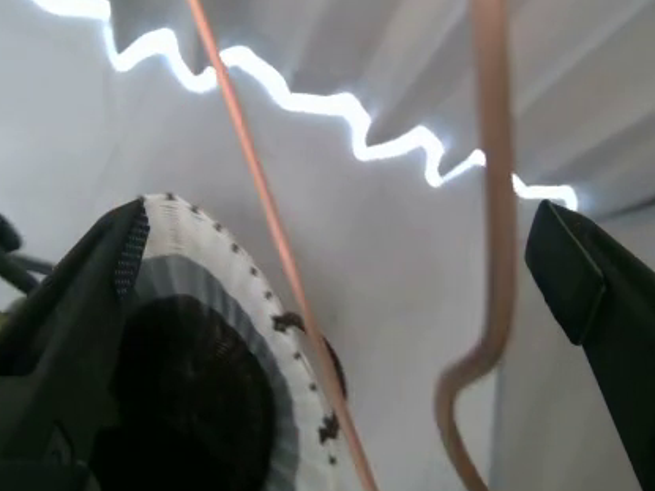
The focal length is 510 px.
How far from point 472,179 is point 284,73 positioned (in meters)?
0.521

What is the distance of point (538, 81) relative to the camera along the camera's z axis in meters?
0.928

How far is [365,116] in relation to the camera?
117.3 cm

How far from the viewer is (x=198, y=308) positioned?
2.827ft

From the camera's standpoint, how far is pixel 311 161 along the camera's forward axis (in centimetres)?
115.7

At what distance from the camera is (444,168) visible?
4.031ft

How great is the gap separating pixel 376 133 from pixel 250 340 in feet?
1.960

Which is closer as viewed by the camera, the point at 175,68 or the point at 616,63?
the point at 616,63

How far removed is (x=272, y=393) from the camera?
0.860 m

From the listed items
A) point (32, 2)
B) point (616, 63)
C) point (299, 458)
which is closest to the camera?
point (299, 458)

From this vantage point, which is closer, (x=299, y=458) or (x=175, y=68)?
(x=299, y=458)

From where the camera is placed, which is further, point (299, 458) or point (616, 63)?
point (616, 63)

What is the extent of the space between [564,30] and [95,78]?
906 mm

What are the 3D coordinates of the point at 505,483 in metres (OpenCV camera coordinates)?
(0.363, 0.486, 1.064)

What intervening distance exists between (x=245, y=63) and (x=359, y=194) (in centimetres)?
39.2

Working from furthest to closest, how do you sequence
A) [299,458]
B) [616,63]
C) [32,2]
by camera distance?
[32,2] > [616,63] > [299,458]

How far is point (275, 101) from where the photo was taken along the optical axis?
3.788ft

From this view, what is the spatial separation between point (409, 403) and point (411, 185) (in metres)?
0.496

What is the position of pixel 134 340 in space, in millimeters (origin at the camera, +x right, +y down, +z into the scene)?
(-329, 162, 859)

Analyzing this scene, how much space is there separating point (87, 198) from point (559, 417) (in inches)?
40.13

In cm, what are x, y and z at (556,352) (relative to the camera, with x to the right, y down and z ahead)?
(46.4, 21.7, 105.9)

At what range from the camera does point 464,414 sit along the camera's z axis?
1.130 meters

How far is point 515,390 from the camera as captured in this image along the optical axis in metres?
1.121
